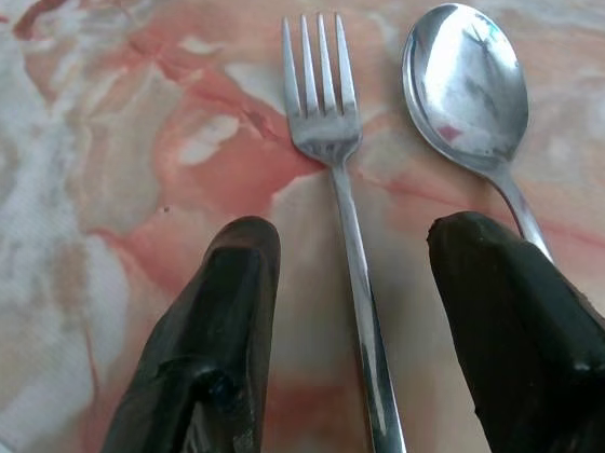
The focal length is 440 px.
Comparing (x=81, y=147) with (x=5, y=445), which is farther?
(x=81, y=147)

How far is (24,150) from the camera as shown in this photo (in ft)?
0.464

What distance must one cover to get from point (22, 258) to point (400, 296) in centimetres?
10.9

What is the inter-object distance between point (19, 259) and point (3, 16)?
0.356 ft

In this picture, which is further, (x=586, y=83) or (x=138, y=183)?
(x=586, y=83)

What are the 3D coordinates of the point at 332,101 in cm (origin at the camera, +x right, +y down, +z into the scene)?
(1.0, -4.3, 15.1)

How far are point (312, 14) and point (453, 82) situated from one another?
6.6cm

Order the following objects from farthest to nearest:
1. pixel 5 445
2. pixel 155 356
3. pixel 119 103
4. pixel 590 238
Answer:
pixel 119 103
pixel 590 238
pixel 5 445
pixel 155 356

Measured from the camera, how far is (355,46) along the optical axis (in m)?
0.164

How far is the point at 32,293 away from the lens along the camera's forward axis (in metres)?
0.120

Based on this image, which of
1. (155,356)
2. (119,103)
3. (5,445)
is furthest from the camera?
(119,103)

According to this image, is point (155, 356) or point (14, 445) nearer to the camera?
point (155, 356)

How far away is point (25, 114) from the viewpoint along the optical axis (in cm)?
14.8

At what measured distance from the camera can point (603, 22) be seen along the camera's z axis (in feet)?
0.574

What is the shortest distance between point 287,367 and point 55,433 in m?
0.059

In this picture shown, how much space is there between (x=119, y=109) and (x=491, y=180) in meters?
0.125

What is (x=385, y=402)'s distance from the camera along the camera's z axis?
0.355 feet

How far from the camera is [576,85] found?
6.25 inches

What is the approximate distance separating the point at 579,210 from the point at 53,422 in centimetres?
15.9

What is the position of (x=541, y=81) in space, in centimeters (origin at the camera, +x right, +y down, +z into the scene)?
(8.7, -5.3, 15.9)

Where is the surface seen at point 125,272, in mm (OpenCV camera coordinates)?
(-51, 13, 124)

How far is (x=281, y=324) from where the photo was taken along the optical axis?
0.117 metres

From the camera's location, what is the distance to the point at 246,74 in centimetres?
15.8
